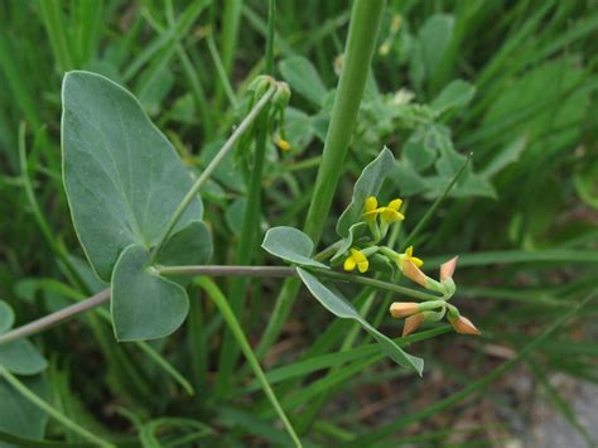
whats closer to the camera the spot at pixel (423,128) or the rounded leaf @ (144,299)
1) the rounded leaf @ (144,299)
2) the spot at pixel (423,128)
1
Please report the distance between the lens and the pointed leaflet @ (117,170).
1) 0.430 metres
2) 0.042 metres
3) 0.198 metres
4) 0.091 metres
3
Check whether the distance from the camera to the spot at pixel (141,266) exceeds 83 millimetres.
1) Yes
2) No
1
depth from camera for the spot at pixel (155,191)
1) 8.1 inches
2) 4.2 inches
1
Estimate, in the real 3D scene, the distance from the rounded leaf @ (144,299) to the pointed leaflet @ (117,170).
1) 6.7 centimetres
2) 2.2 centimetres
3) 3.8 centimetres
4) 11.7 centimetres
2
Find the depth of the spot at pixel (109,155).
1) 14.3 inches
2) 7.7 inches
2
